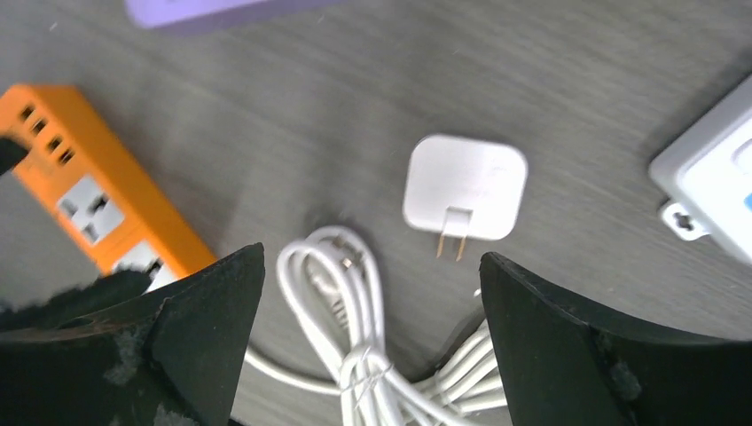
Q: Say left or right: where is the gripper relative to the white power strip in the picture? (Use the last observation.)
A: left
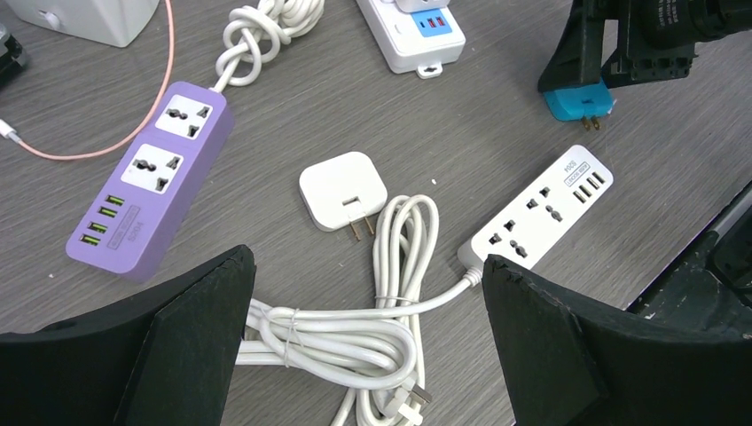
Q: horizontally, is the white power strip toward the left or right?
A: right
